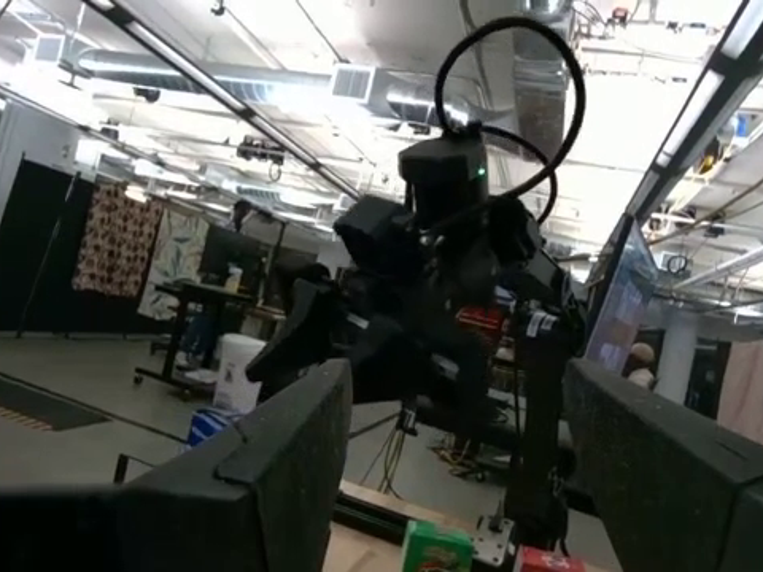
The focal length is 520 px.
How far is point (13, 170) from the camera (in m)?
4.618
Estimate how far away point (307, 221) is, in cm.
544.6
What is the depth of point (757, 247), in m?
4.652
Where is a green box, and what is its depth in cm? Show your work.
Position in the image: (437, 547)
Edges: (404, 546), (471, 546)
Apparent size = 471 - 404 = 67 px
Physical size ≈ 7.4 cm
Distance = focal length * physical size / apparent size = 520 * 7.4 / 67 = 57.4 cm
